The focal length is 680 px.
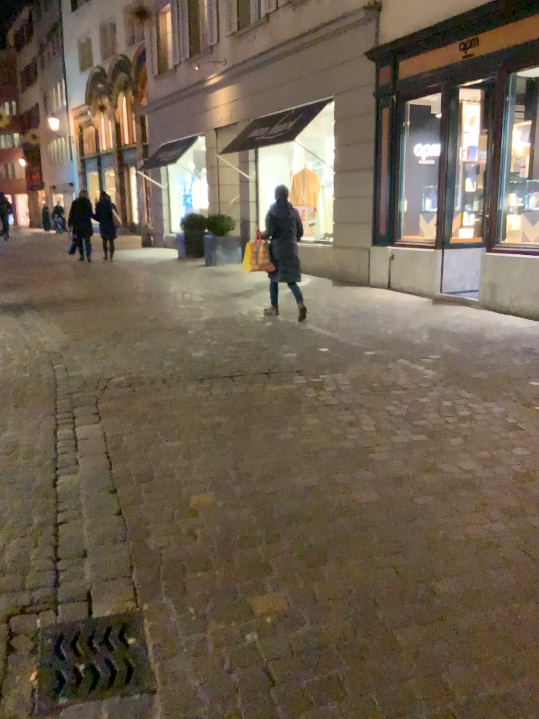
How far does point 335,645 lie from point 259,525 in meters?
0.81

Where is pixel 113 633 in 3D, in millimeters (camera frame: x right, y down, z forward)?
(-500, 878, 2174)

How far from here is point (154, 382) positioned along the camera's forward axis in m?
4.83

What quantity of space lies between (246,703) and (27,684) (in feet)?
2.07

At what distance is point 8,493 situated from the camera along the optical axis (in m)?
3.11

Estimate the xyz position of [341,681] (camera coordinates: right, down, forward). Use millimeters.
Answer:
(200, 889, 1865)

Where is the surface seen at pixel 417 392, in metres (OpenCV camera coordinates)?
(1.00, 0.22, 4.55)

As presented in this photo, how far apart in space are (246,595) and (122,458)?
4.59ft

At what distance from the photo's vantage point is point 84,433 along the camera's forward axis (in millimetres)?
3866

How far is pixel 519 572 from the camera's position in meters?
2.40

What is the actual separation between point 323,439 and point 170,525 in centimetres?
118

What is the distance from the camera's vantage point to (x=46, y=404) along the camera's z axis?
440cm

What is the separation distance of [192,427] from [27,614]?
178 centimetres

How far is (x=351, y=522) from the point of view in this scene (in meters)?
2.79

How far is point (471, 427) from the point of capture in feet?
12.8

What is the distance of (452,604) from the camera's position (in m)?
2.21

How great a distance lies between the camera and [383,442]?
367cm
